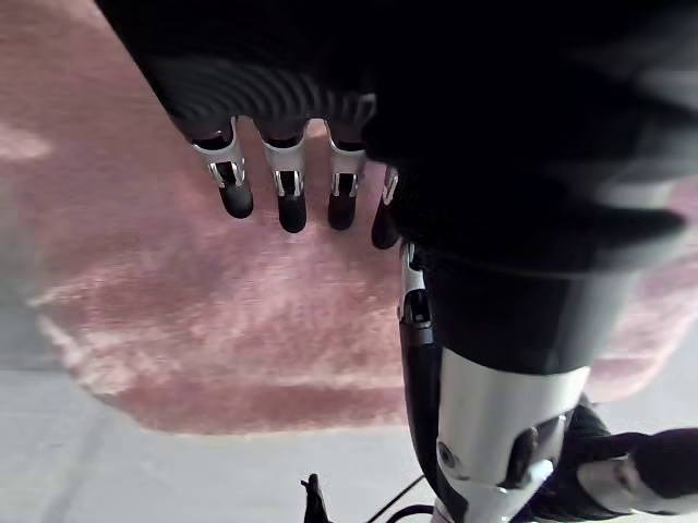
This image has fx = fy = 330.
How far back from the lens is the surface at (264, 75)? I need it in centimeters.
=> 6.4 centimeters, roughly.
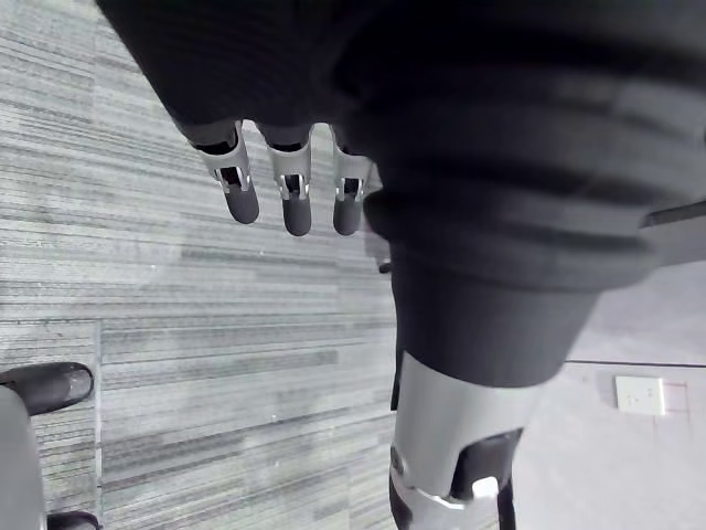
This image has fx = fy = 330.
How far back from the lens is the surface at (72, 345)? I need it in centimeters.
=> 49.5 centimeters, roughly.
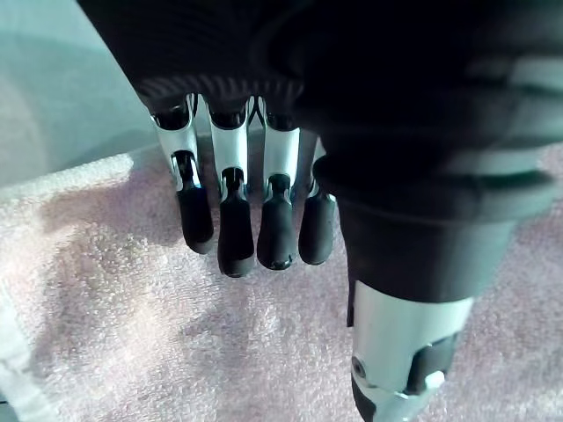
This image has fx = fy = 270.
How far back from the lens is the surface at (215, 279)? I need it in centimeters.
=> 13.0 centimeters, roughly.
